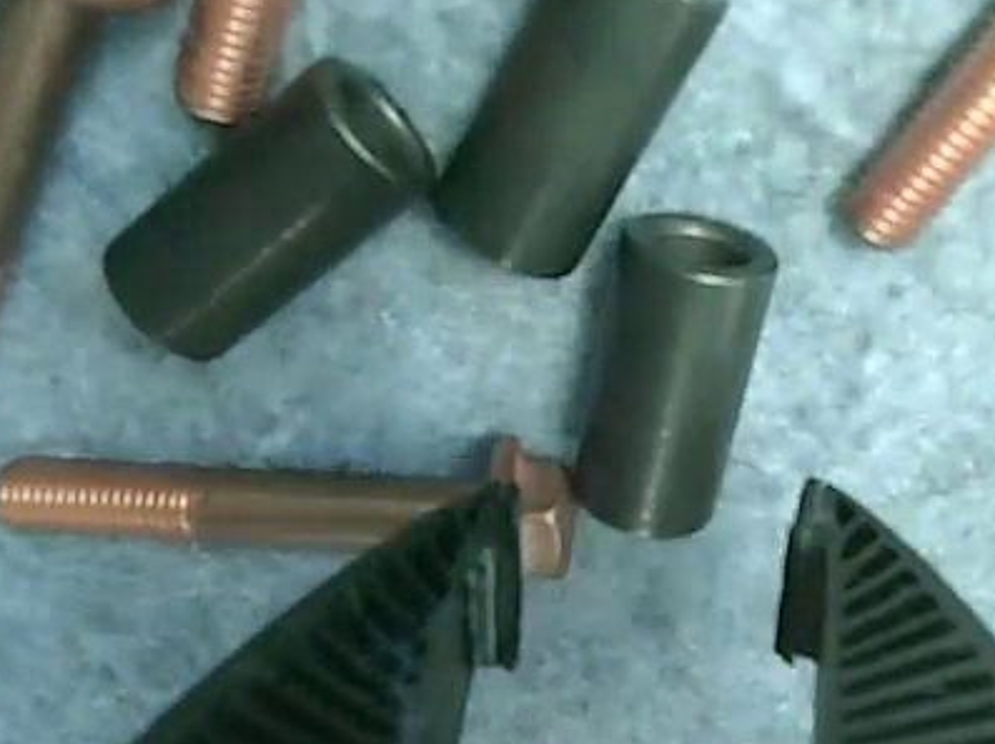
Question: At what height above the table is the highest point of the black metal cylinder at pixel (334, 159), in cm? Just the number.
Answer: 1.5

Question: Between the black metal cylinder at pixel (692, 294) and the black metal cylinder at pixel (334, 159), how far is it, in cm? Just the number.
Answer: 3.9

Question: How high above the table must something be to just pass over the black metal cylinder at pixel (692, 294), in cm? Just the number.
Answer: 1.5

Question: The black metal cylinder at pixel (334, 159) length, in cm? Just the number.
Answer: 3.7

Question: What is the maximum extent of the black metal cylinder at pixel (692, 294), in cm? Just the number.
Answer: 3.7

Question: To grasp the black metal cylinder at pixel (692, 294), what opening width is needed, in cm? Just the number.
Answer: 1.7

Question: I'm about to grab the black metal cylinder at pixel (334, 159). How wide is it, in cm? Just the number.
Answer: 1.7

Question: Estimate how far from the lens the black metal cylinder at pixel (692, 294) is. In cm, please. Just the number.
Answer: 11.9

